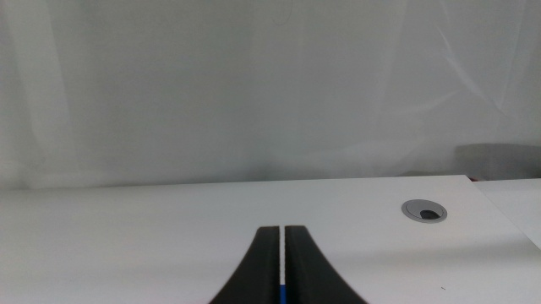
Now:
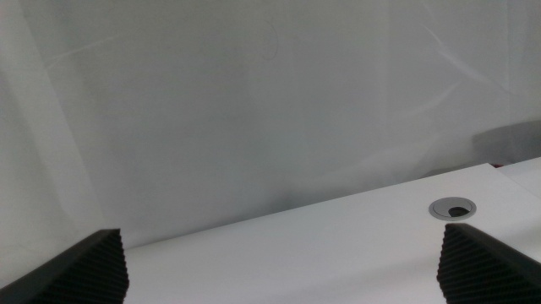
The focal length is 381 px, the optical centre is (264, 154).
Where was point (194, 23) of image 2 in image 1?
out of view
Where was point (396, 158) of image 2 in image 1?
[379, 152]
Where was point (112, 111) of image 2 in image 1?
[104, 41]
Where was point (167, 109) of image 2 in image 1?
[164, 52]
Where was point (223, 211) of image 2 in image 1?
[199, 169]
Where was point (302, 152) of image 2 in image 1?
[290, 127]
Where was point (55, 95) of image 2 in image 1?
[47, 11]
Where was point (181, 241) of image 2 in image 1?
[151, 190]
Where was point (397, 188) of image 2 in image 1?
[375, 181]
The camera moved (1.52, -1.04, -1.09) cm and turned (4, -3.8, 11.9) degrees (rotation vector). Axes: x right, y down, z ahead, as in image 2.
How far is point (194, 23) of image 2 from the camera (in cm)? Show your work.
Match in image 1: out of view, so can't triangulate
Estimated depth: about 52.9 cm
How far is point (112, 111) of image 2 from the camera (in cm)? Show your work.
Match in image 1: (104, 41)
Lens distortion: small
Corrected for the turn = (104, 41) rotated by (-4, 3.8, -11.9) degrees = (119, 103)
Parallax in y = 103 - 111 = -8 px, too small to triangulate
Estimated depth: about 55.5 cm
